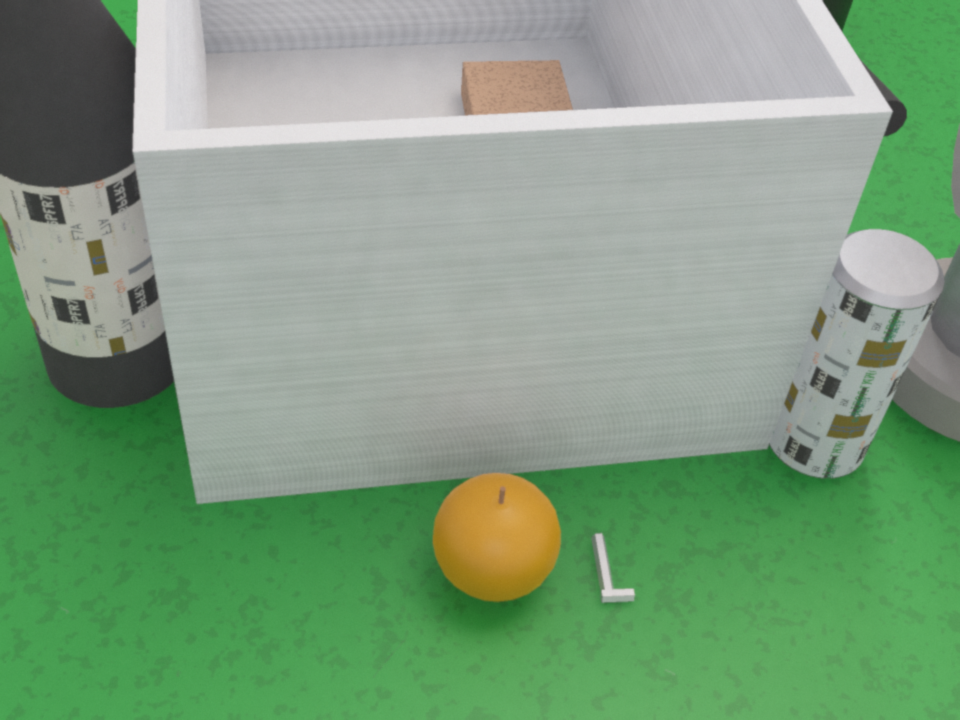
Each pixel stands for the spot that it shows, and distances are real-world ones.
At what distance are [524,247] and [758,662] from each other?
0.225 m

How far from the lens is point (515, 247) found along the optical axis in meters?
0.525

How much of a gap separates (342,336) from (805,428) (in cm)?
24.4

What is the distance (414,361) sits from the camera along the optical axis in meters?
0.567

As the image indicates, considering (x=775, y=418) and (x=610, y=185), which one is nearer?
(x=610, y=185)

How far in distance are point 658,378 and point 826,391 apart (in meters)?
0.082

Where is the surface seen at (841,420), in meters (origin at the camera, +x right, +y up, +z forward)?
(0.179, -0.030, 0.614)

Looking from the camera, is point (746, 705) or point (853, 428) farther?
point (853, 428)

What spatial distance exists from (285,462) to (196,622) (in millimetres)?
86

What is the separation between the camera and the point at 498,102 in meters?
0.812

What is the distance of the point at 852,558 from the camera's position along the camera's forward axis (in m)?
0.620

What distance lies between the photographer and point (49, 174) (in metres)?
0.541

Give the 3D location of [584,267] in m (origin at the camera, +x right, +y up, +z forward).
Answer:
(0.046, 0.040, 0.540)

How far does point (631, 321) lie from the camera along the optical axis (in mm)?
572

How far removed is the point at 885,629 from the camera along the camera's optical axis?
0.594 m

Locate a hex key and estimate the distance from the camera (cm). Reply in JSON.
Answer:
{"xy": [606, 574], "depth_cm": 59.8}

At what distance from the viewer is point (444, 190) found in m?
0.495

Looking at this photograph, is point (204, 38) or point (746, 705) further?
point (204, 38)
